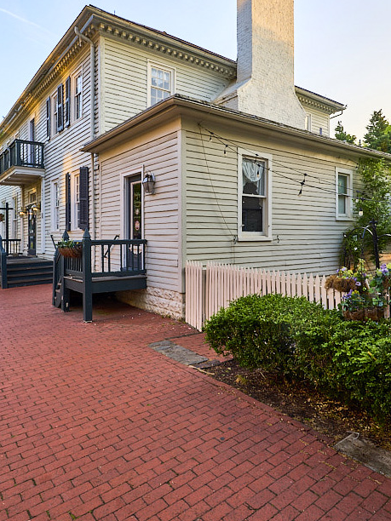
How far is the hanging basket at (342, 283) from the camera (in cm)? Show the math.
Endpoints: (325, 281), (356, 286)
Actual span ≈ 32.2 cm
Apparent span = √((356 − 325)² + (286 − 281)²) = 31 px
Focal length ≈ 360 px
Distance = focal length × actual span / apparent span = 360 × 32.2 / 31 = 373.9 cm
